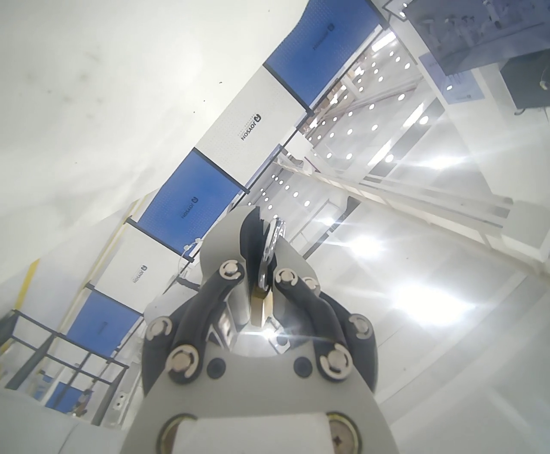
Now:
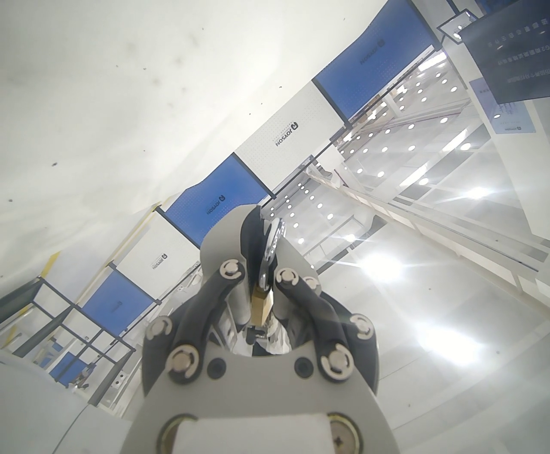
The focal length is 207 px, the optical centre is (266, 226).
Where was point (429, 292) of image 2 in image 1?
[407, 261]
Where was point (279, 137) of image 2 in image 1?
[244, 131]
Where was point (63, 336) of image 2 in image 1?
[51, 367]
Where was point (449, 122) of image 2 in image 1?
[406, 99]
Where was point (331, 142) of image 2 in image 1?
[296, 129]
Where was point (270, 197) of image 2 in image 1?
[244, 192]
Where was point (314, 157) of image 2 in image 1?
[282, 146]
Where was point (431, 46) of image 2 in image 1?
[379, 26]
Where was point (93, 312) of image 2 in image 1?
[79, 337]
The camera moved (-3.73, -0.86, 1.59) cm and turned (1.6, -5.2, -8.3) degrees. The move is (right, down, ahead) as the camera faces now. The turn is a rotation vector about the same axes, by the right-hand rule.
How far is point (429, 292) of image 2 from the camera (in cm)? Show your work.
Same point in image 1: (407, 261)
Lens distortion: too large to triangulate
Estimated depth ≈ 480.7 cm
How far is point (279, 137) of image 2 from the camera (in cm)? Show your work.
Same point in image 1: (244, 131)
Lens distortion: small
With the camera's turn undone = (244, 131) rotated by (-1.6, 5.2, 8.3) degrees = (276, 137)
Disparity in x = 276 - 279 = -3 px, too small to triangulate
Estimated depth ≈ 278.6 cm
